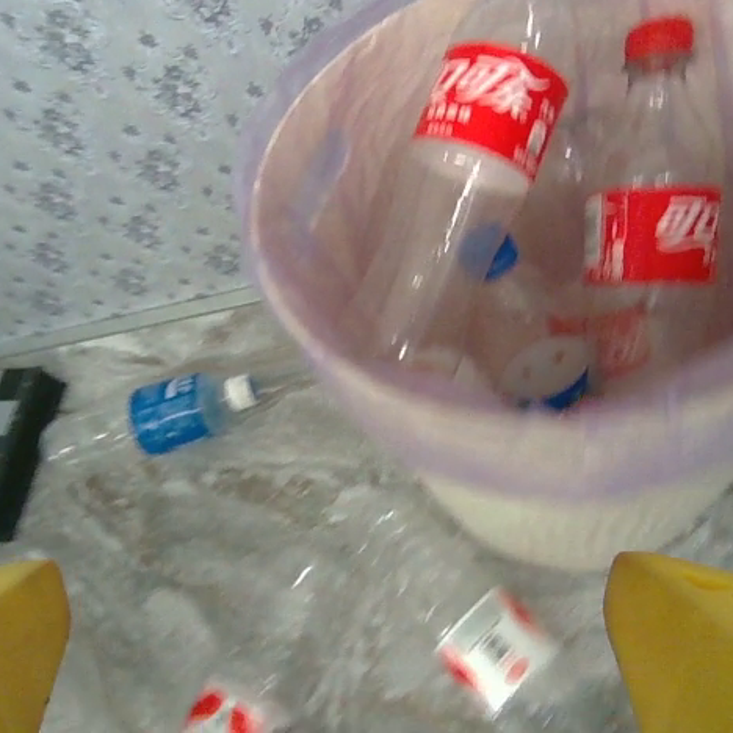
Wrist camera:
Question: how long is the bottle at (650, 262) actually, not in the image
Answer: 18.0 centimetres

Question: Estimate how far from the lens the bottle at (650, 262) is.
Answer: 29.1 centimetres

